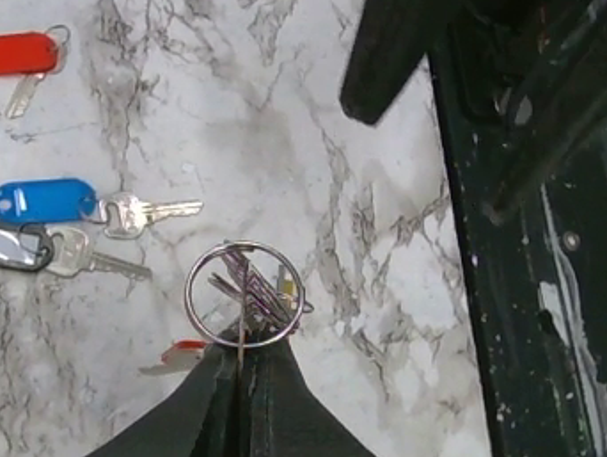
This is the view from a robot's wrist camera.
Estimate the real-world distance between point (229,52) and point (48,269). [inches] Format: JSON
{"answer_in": 6.7}
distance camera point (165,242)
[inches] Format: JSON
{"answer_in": 13.9}
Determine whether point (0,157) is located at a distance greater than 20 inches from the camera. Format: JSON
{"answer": false}
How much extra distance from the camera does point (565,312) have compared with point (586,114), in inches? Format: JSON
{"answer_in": 12.2}
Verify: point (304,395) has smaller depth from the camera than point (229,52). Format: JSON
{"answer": true}
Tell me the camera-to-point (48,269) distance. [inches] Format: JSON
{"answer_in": 12.7}
